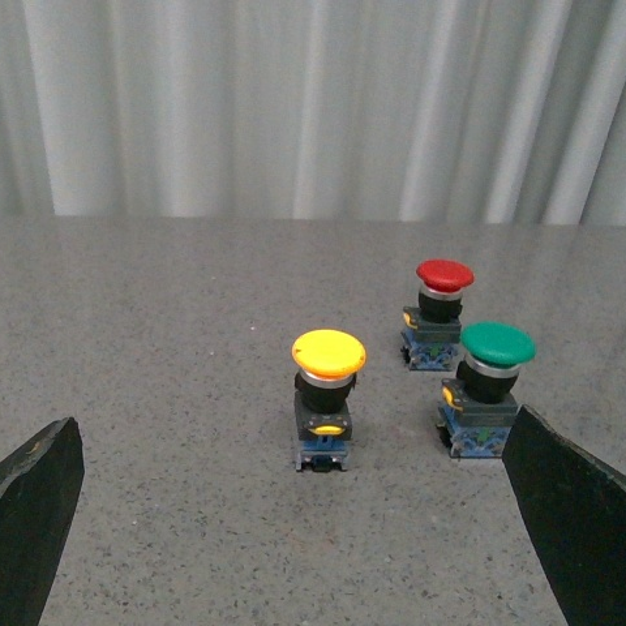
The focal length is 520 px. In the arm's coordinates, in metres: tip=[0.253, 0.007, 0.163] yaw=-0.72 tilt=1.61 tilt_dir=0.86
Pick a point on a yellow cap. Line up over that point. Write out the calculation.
Yellow cap: at (326, 352)
Going straight down, the gripper lands: below the image
Error right in the image ≈ 0.039 m
Error up in the image ≈ 0.157 m
Image right, in the arm's axes = (cos(yaw), sin(yaw)) = (cos(-0.72), sin(-0.72)) = (0.752, -0.659)
Image up, in the arm's axes = (-sin(yaw), cos(yaw)) = (0.659, 0.752)
Move = error right * image right + error up * image up = 0.039 * (0.752, -0.659) + 0.157 * (0.659, 0.752) = (0.133, 0.092) m
Target = tip + move = (0.253, 0.007) + (0.133, 0.092) = (0.386, 0.099) m
Length of the move = sqrt(0.133^2 + 0.092^2) = 0.162 m
Lined up already (within 0.02 m)? 0.162 >= 0.02, so no
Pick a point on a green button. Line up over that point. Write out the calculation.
Green button: at (497, 344)
Going straight down, the gripper lands: below the image
Error right in the image ≈ 0.132 m
Error up in the image ≈ 0.162 m
Image right, in the arm's axes = (cos(yaw), sin(yaw)) = (cos(-0.72), sin(-0.72)) = (0.752, -0.659)
Image up, in the arm's axes = (-sin(yaw), cos(yaw)) = (0.659, 0.752)
Move = error right * image right + error up * image up = 0.132 * (0.752, -0.659) + 0.162 * (0.659, 0.752) = (0.206, 0.035) m
Target = tip + move = (0.253, 0.007) + (0.206, 0.035) = (0.459, 0.042) m
Length of the move = sqrt(0.206^2 + 0.035^2) = 0.209 m
Lined up already (within 0.02 m)? 0.209 >= 0.02, so no
